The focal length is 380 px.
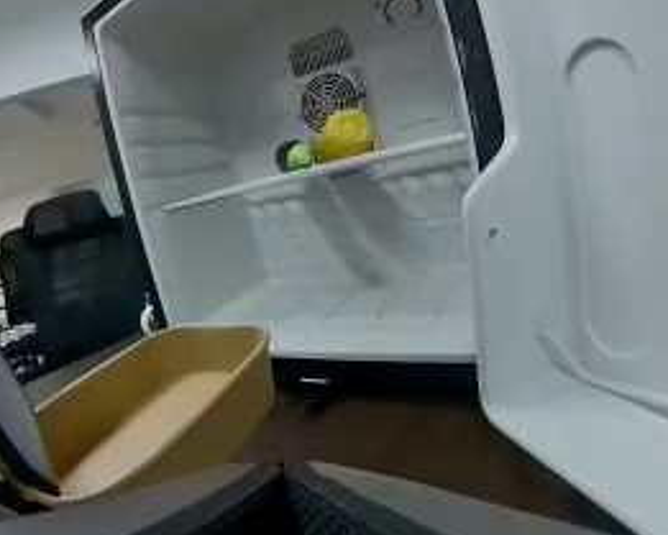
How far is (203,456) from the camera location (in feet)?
0.559

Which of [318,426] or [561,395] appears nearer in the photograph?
[561,395]

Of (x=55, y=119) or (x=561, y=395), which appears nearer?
(x=561, y=395)

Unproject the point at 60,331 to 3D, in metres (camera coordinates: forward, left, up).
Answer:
(1.227, 1.018, -0.248)

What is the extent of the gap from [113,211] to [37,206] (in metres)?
0.305

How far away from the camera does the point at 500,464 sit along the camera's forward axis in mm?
261

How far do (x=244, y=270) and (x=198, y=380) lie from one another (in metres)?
0.358

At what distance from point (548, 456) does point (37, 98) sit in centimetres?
382.6

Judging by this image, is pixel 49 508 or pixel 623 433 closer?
pixel 49 508

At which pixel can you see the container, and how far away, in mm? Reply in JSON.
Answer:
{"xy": [147, 400], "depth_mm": 234}

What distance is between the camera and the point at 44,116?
2786mm

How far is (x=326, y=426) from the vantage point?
1.149 ft

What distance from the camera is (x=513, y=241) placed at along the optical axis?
0.628ft

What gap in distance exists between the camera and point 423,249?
1.727 feet

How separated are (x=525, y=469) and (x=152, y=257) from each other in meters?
0.441

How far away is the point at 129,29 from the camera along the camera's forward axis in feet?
1.280

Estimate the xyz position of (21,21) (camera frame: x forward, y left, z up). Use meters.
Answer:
(2.155, 2.424, 1.976)

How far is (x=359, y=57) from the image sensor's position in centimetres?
48.4
